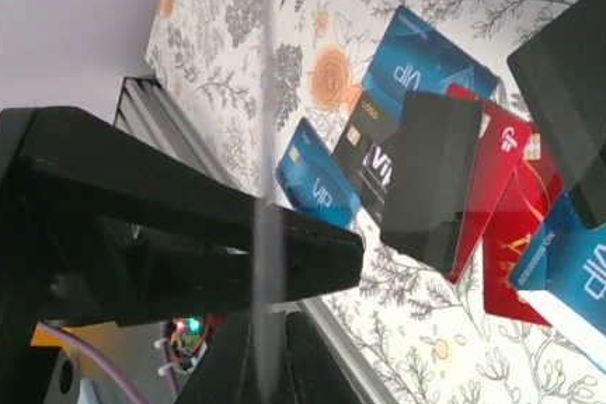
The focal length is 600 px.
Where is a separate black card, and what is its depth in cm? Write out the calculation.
Location: (441, 118)
Edges: (415, 258), (446, 97)
Span in pixels = √((446 - 415)² + (258 - 97)²) = 164 px
Real span ≈ 8.4 cm
Depth = focal length · real span / span in pixels = 600 · 8.4 / 164 = 30.7 cm
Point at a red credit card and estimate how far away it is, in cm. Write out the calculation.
Location: (535, 184)
Edges: (510, 318), (531, 135)
Span in pixels = √((531 - 510)² + (318 - 135)²) = 184 px
Real span ≈ 8.0 cm
Depth = focal length · real span / span in pixels = 600 · 8.0 / 184 = 26.1 cm
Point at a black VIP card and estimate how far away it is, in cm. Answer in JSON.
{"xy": [568, 65], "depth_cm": 24.8}
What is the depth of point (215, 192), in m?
0.13
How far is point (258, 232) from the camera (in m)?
0.13
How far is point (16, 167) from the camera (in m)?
0.13
